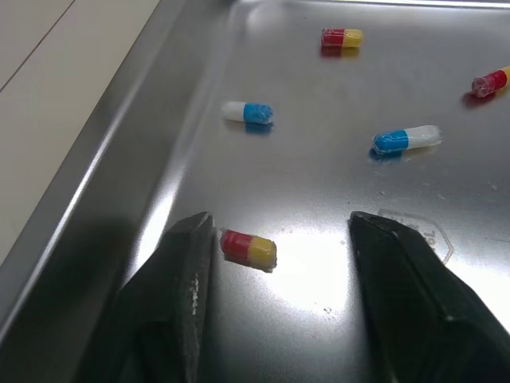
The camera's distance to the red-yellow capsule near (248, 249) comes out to 0.101 metres.
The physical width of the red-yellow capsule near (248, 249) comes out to 0.010 metres.
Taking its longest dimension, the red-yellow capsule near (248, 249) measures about 0.019 metres.
